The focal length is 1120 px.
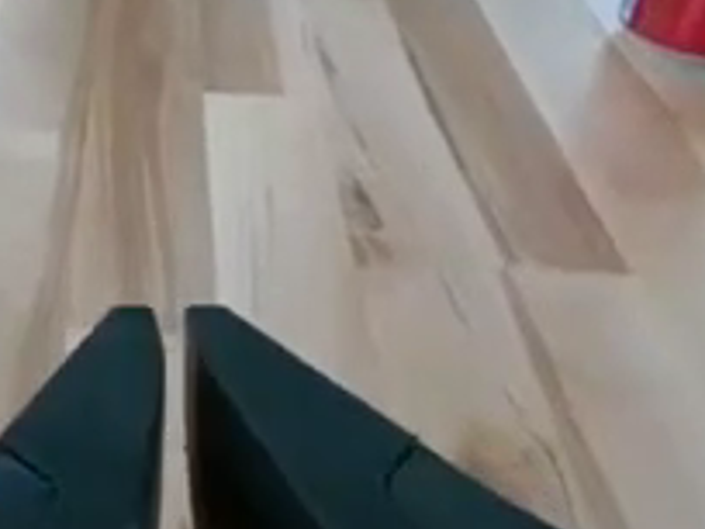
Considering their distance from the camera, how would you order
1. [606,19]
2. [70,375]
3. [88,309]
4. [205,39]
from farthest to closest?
[606,19] > [205,39] > [88,309] > [70,375]

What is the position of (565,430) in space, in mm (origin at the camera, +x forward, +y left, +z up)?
(323, -53, -43)

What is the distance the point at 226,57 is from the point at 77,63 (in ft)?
0.207

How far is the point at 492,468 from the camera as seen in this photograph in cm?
30.5

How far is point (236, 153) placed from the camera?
1.330ft

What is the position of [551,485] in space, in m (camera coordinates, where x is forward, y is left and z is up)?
(0.305, -0.047, -0.054)

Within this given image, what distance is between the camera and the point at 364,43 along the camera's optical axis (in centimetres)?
49.3

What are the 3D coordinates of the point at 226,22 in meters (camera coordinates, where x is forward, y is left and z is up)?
(0.489, 0.055, 0.106)

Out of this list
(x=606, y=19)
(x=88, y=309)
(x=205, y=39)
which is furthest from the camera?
(x=606, y=19)

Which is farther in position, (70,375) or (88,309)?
(88,309)

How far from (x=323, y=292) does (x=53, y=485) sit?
0.282 m

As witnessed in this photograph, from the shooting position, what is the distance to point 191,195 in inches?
14.88

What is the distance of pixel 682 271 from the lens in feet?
1.290

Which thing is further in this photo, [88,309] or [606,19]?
[606,19]

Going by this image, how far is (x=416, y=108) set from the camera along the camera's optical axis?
45.4cm

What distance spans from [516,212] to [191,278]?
122mm

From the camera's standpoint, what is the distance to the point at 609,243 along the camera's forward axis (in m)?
0.399

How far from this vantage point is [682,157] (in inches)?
17.96

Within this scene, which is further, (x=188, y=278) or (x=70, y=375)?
(x=188, y=278)

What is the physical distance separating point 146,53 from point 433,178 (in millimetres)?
130

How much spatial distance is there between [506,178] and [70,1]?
0.205m

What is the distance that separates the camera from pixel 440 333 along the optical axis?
34.5cm

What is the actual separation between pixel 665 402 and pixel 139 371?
27.1 centimetres
